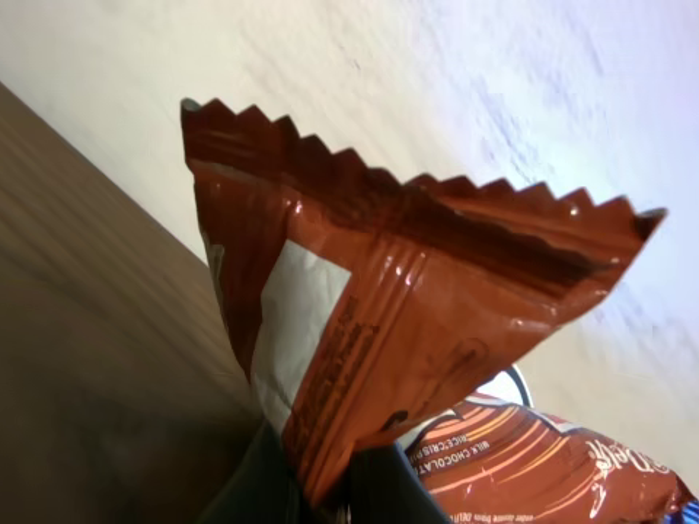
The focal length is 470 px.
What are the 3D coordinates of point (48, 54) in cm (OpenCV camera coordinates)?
(-11.6, -8.0, 17.4)

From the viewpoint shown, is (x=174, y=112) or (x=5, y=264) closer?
(x=5, y=264)

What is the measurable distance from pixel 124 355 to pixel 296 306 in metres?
0.11

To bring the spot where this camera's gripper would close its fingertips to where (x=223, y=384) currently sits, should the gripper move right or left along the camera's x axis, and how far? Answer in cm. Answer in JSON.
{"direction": "left", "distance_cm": 4.3}

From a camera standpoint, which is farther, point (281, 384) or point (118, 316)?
point (118, 316)

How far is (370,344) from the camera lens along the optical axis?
6.5 centimetres

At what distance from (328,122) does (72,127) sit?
0.349ft

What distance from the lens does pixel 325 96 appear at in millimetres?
185

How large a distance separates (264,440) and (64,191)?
14.9cm

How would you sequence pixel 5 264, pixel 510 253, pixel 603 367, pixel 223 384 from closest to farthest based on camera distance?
pixel 510 253 → pixel 5 264 → pixel 223 384 → pixel 603 367

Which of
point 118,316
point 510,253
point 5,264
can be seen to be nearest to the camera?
point 510,253

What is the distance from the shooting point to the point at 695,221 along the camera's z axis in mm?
216

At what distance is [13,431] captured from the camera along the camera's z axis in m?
0.11

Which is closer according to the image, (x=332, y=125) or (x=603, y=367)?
(x=332, y=125)

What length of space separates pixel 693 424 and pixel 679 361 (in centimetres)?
5.6

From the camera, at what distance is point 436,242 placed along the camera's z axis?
0.209 ft

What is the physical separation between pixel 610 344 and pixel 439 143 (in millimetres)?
147

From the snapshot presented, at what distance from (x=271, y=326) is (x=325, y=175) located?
0.02 meters

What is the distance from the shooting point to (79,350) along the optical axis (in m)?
0.14

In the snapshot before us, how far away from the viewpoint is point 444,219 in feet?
0.21

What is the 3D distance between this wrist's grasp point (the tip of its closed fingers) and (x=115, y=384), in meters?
0.08

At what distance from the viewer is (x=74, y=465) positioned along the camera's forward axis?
4.64 inches

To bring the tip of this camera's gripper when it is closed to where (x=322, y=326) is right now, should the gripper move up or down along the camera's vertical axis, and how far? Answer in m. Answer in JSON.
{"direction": "up", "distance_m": 0.025}

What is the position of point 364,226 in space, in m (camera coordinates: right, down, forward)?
(0.002, -0.005, 0.065)

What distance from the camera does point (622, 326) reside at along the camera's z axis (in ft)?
0.81

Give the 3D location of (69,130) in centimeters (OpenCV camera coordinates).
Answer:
(-11.7, -5.5, 18.9)

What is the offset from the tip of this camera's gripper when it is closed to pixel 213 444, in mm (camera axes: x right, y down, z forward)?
(-41, 28, 63)
